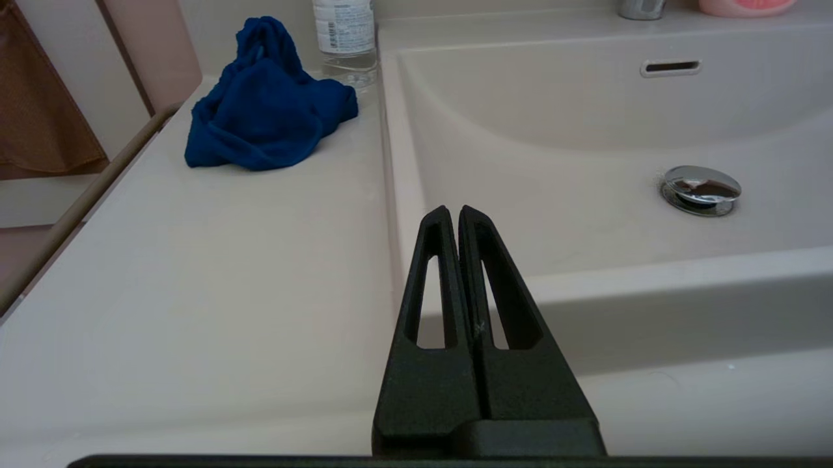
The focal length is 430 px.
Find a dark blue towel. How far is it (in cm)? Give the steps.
Pixel: (270, 109)
Opposite edges: (219, 80), (305, 158)
Size in pixels = √((305 - 219)² + (158 - 80)²) = 116 px
Physical size ≈ 9.2 cm
Distance = focal length · physical size / size in pixels = 430 · 9.2 / 116 = 34.1 cm
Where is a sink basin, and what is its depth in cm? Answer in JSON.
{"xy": [539, 134], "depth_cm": 46.4}
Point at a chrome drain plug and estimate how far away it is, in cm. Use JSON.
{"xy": [701, 190], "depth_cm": 41.0}
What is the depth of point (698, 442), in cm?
17.8
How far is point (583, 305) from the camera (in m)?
0.158
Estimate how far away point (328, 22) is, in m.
0.448
